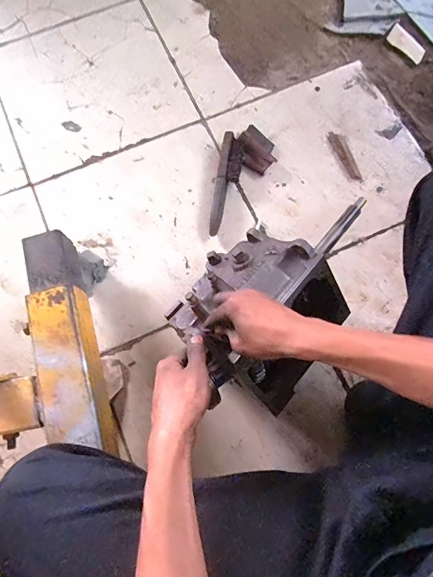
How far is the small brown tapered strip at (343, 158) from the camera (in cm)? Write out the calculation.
Opposite edges: (332, 131), (356, 181)
Real size ≈ 11.8 cm
Apparent size = √((356 - 332)² + (181 - 131)²) = 55 px
Focal length ≈ 360 px
Distance = focal length · real size / apparent size = 360 · 11.8 / 55 = 77.2 cm
